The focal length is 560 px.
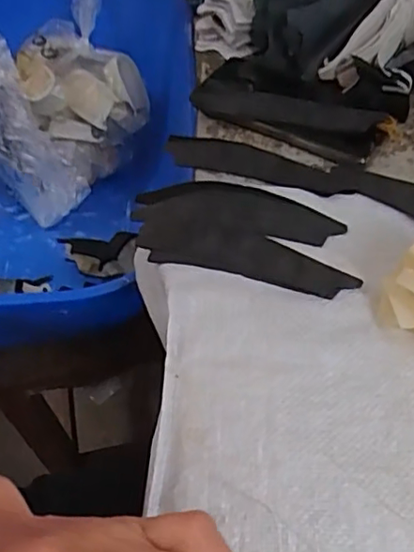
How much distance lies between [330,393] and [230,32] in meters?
0.385

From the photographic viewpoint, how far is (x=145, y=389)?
1.153 metres

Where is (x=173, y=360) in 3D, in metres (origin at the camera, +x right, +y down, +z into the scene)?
(-0.020, 0.052, 0.343)

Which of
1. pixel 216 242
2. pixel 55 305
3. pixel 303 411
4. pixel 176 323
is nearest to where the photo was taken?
pixel 303 411

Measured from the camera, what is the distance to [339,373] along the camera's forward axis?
328 millimetres

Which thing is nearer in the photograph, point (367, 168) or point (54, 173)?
point (367, 168)

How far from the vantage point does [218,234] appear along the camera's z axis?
0.410 m

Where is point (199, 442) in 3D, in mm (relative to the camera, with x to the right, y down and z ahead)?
(-5, 92, 302)

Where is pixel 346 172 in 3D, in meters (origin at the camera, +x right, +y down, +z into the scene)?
(0.111, -0.079, 0.453)

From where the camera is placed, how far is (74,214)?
0.811 m

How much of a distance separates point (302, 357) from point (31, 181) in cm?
54.5

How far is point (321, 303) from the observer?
36.2cm

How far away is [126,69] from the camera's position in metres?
0.784

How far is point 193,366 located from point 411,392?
132 millimetres

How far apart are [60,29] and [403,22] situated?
0.446 m

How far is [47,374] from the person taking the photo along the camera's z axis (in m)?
0.678

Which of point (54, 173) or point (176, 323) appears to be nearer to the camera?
point (176, 323)

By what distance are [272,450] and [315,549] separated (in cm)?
5.8

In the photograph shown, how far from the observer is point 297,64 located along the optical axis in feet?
1.748

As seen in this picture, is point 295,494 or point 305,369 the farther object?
point 305,369

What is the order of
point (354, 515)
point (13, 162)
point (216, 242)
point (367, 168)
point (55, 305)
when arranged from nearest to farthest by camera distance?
point (354, 515)
point (216, 242)
point (367, 168)
point (55, 305)
point (13, 162)

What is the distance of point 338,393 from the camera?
31.8 cm

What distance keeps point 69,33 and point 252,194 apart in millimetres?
469
